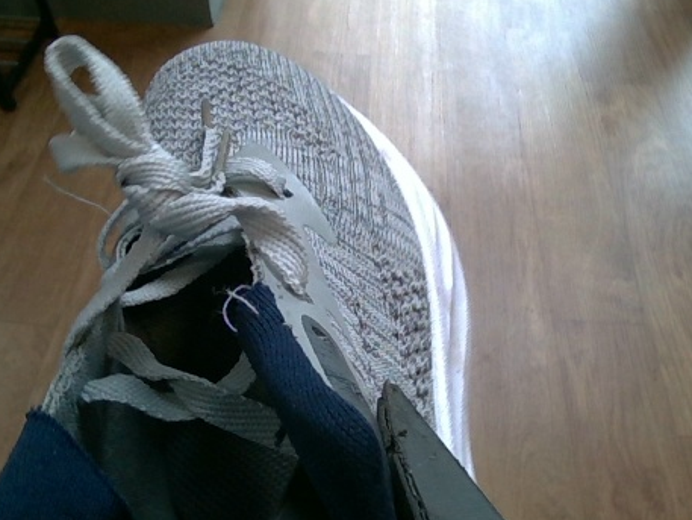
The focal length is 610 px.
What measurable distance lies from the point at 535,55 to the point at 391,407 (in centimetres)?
101.1

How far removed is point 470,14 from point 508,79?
0.181 meters

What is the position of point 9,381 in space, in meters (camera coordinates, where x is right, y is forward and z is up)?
(-0.340, 0.590, -0.122)

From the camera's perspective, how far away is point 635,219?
0.787 metres

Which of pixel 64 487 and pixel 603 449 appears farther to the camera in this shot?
pixel 603 449

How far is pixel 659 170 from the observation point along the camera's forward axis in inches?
33.31

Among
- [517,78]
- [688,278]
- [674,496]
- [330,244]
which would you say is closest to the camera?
[330,244]

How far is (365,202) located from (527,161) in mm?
726

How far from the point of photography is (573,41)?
1023 millimetres

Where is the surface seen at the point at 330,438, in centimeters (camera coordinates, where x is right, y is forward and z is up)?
(-0.2, 6.8, -2.0)

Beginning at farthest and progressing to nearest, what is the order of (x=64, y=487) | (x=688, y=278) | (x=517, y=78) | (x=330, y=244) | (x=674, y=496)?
(x=517, y=78), (x=688, y=278), (x=674, y=496), (x=330, y=244), (x=64, y=487)

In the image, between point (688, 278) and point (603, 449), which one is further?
point (688, 278)

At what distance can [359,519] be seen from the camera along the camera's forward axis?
6.5 centimetres

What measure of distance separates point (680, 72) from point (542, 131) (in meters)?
0.312

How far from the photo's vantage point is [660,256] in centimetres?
75.3

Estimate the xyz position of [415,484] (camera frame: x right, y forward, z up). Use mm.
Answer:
(8, 72, -27)

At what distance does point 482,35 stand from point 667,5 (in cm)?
39.4

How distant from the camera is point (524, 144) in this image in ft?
2.791

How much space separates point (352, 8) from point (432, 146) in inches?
13.78

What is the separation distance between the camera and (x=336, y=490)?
6.6 centimetres

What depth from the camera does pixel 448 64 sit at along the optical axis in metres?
0.946

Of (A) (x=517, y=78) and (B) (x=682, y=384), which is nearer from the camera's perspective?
(B) (x=682, y=384)

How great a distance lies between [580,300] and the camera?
0.703 meters
